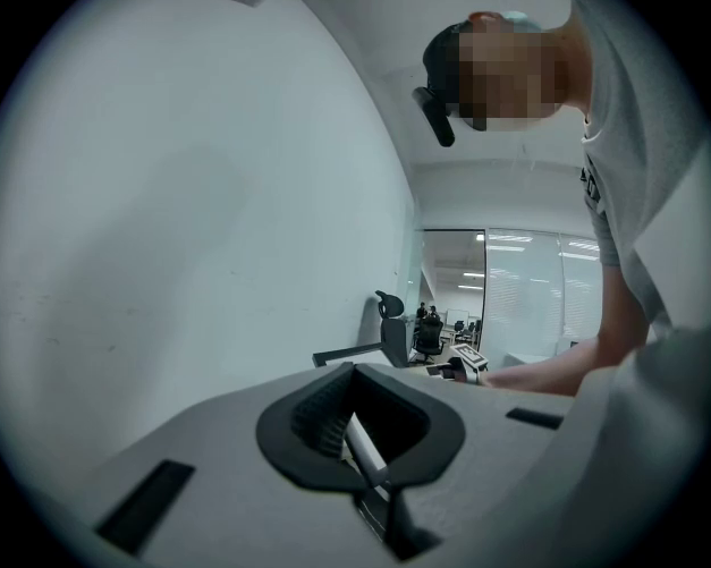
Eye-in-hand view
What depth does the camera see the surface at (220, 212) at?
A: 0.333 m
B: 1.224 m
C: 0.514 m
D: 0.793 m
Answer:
A: 0.333 m
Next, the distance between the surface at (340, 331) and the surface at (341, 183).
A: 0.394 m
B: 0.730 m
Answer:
B: 0.730 m
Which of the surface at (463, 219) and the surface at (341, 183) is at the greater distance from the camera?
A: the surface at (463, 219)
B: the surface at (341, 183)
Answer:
A: the surface at (463, 219)
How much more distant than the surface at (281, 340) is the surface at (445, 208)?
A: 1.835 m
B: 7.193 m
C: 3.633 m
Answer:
A: 1.835 m
